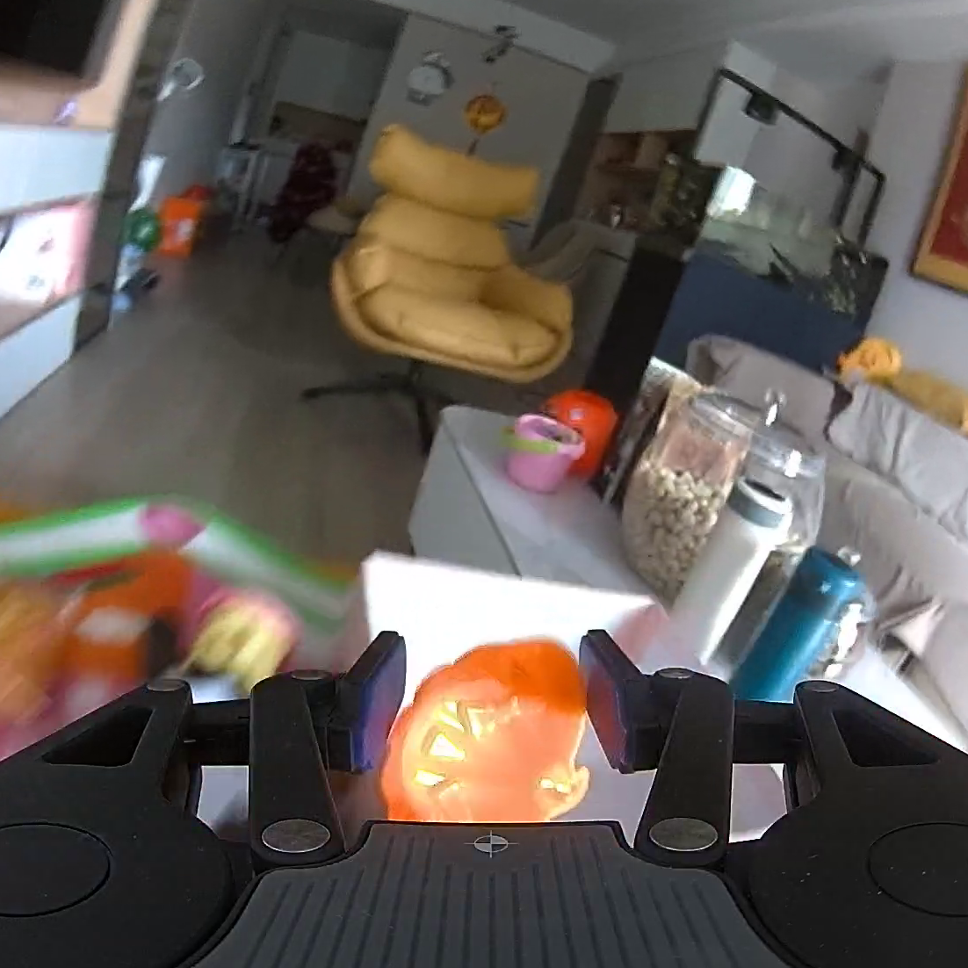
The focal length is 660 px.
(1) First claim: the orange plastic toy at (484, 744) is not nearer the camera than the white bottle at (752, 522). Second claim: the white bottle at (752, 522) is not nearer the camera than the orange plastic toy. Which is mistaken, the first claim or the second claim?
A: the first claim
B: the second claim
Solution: A
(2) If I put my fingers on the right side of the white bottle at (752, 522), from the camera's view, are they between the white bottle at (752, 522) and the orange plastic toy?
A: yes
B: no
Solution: B
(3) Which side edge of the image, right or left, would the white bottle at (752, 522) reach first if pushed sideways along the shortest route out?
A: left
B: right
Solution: B
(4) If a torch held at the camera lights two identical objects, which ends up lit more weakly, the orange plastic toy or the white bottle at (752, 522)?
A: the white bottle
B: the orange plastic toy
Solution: A
